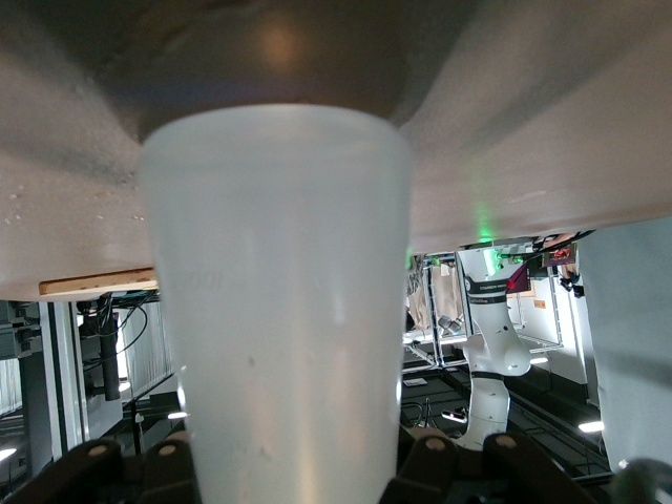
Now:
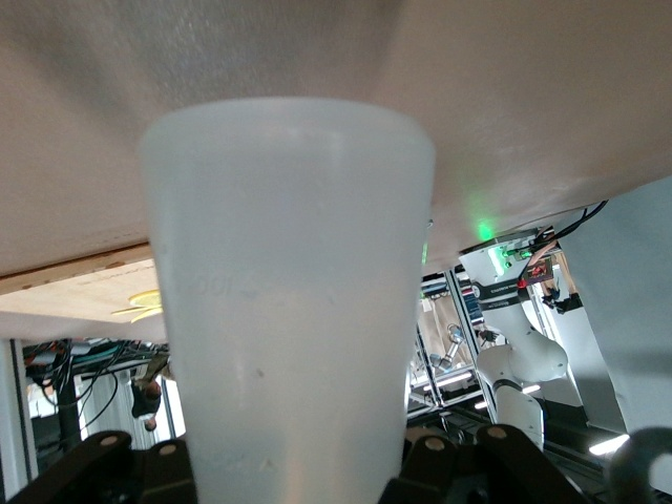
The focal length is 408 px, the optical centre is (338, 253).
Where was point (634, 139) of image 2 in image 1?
[576, 216]
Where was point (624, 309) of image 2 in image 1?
[621, 312]
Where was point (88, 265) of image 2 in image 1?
[124, 278]
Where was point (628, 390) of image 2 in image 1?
[610, 384]
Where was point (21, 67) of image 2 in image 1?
[90, 249]
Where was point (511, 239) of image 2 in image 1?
[508, 244]
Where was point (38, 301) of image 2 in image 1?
[90, 291]
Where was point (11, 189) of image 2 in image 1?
[78, 265]
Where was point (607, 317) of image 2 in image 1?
[605, 317]
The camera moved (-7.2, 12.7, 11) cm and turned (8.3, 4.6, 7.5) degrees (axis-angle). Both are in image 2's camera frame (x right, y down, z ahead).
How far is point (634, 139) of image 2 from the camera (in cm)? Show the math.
Match in image 1: (576, 216)
Lens distortion: small
Without the rotation = (576, 216) rotated by (-8.3, -4.6, -7.5) degrees = (530, 248)
Parallax in y = 248 - 139 = 109 px
Pixels from centre = 248 - 253 = -5 px
Depth = (focal length * move down - pixels from centre * move ahead) / parallax = (408 * 12.7 - (-5) * 11) / 109 = (5181.6 - (-55)) / 109 = 5236.6 / 109 = 48.0 cm
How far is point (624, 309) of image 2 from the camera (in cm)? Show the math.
Match in image 1: (621, 312)
Lens distortion: small
Without the rotation = (621, 312) rotated by (-8.3, -4.6, -7.5) degrees = (590, 334)
Parallax in x = 590 - 624 = -34 px
Pixels from centre = 590 - 338 = 252 px
Depth = (focal length * move right - pixels from centre * move ahead) / parallax = (408 * (-7.2) - 252 * 11) / (-34) = (-2937.6 - 2772) / (-34) = -5709.6 / (-34) = 167.9 cm
